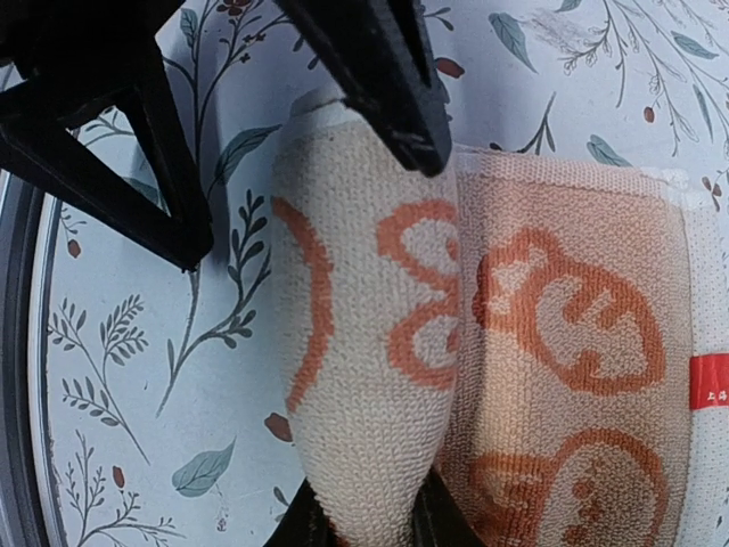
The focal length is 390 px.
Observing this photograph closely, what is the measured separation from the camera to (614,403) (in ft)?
0.30

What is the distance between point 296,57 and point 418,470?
13.6 centimetres

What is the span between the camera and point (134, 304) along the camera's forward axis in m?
0.12

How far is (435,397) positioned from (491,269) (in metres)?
0.05

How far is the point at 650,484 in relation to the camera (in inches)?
3.24

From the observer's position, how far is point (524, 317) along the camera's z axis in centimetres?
9.9

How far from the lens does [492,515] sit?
0.09 m

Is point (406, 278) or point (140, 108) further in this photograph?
point (140, 108)

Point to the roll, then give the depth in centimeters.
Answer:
[365,342], 6.8 centimeters

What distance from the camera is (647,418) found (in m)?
0.09

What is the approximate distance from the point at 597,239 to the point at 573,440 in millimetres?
59

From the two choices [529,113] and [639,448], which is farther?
[529,113]

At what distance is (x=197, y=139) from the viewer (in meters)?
0.12

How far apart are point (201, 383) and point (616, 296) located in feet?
0.42

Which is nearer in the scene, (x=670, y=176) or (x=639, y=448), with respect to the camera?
(x=639, y=448)

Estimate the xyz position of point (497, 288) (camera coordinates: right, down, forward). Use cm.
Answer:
(3.6, 0.5, 10.1)

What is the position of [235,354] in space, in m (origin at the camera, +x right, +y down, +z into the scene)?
(-0.040, 0.026, 0.113)

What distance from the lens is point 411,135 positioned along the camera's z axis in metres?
0.06
